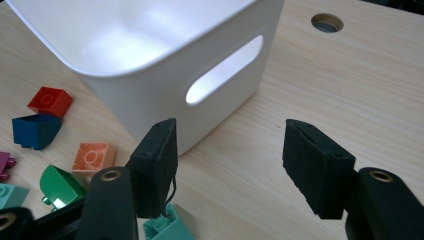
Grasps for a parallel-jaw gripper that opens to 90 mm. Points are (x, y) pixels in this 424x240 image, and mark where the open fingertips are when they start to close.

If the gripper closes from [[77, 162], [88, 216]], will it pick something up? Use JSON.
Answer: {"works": false, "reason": "blocked"}

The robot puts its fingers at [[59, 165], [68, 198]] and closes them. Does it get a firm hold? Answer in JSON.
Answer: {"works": false, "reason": "finger_hits_object"}

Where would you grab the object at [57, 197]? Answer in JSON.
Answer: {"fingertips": [[64, 164], [76, 217]]}

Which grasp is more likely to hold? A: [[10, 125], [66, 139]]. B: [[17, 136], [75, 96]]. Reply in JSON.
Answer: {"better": "A", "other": "blocked"}

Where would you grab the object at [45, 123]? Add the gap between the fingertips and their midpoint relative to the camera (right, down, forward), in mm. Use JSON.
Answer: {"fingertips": [[22, 109], [74, 121]], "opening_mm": 76, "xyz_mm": [-202, -5, 266]}

